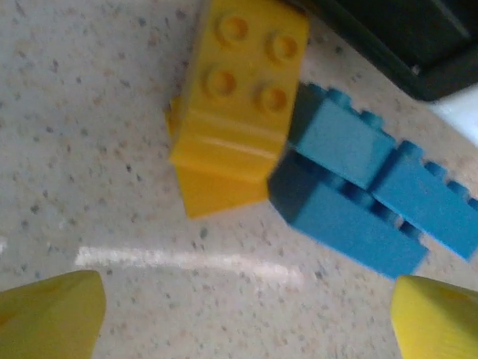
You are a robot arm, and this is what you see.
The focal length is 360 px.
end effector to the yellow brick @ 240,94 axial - 3.2 centimeters
